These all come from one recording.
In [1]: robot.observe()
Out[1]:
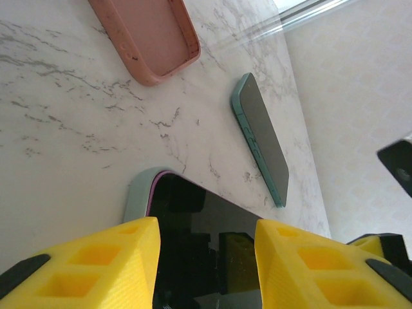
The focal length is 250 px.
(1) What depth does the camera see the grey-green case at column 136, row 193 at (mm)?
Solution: 107
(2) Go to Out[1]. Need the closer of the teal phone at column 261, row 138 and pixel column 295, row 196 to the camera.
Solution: teal phone at column 261, row 138
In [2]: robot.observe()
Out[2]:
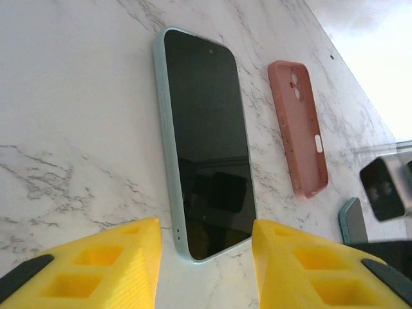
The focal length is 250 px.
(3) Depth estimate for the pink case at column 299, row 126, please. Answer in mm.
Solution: 287
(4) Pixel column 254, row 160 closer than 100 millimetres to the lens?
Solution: Nope
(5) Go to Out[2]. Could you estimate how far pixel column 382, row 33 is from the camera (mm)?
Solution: 403
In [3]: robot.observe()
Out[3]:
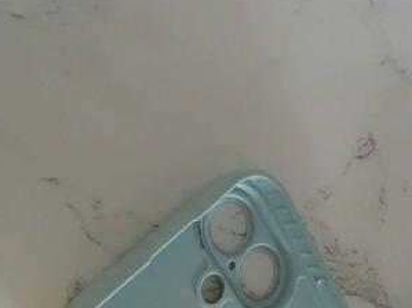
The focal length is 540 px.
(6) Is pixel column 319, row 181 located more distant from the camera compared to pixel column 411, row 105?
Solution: Nope
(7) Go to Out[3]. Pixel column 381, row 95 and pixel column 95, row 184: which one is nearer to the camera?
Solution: pixel column 95, row 184
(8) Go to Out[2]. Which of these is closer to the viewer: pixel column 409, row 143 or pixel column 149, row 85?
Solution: pixel column 149, row 85
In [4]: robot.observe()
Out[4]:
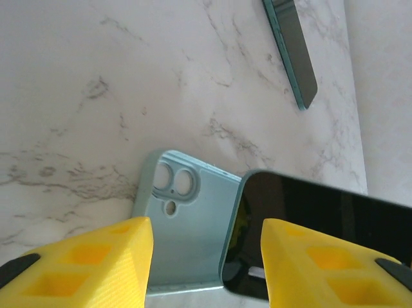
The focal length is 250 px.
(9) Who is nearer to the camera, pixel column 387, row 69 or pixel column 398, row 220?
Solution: pixel column 398, row 220
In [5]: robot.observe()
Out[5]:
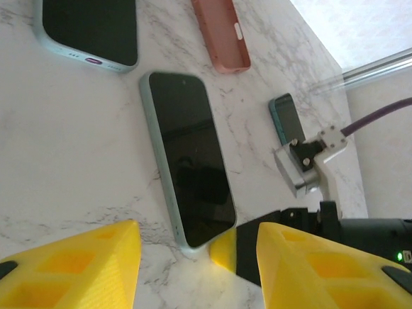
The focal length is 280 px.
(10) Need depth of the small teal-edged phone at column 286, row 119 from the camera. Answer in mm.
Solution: 404
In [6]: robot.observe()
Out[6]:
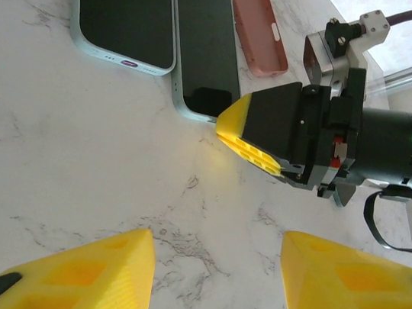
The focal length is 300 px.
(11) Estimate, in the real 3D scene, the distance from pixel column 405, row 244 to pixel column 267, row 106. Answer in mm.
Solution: 578
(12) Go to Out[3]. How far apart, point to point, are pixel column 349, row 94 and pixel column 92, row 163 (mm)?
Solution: 101
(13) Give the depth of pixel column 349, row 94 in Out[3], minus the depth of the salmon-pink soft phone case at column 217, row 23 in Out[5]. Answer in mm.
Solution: -141
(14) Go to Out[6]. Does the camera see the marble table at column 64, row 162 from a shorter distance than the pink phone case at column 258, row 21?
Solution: Yep
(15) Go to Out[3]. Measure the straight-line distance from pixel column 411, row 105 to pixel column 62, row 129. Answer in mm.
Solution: 144
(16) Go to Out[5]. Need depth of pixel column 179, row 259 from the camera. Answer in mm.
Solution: 218
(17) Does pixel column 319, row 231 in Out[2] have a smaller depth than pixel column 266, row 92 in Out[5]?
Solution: Yep
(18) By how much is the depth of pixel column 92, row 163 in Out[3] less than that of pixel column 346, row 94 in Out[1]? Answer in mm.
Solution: 481
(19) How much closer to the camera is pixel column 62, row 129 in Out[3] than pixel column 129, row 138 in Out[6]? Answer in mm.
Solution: 68
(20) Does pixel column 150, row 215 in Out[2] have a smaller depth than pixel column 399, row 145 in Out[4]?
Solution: Yep
